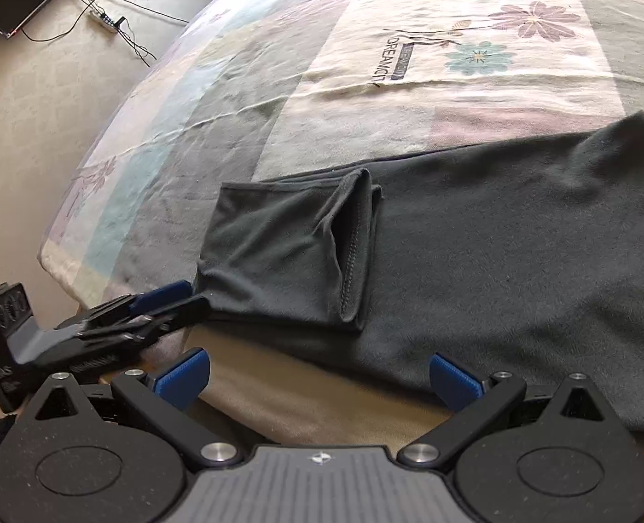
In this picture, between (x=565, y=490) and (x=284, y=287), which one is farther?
(x=284, y=287)

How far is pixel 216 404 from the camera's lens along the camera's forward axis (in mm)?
262

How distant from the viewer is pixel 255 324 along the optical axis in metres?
0.252

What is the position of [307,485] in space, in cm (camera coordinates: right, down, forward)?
(-0.2, 3.7, 4.8)

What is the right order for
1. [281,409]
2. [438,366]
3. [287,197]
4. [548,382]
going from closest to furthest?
[438,366] < [548,382] < [281,409] < [287,197]

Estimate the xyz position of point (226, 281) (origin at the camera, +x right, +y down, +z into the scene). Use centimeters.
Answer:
(-7.9, 1.6, 27.6)

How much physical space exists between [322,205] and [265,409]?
160 millimetres

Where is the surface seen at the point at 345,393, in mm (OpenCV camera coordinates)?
(15, 84, 207)

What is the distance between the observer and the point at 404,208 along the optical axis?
0.746ft

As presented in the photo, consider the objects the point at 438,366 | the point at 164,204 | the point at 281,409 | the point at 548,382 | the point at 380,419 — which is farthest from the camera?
the point at 164,204

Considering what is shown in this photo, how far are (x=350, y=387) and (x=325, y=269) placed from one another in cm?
8.2

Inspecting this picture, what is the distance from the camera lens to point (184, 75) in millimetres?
657

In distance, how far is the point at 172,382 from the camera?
97mm

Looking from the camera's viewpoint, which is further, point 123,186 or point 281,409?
point 123,186

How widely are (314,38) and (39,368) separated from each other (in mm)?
507

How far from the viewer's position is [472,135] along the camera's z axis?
0.773 ft

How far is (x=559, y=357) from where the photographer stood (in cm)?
14.3

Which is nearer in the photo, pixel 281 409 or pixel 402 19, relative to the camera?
pixel 281 409

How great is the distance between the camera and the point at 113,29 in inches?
48.35

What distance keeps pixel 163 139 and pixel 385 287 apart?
509 millimetres

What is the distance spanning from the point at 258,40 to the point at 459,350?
2.002 ft

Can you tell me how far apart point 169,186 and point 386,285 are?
355mm

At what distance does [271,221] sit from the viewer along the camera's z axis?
27.9cm
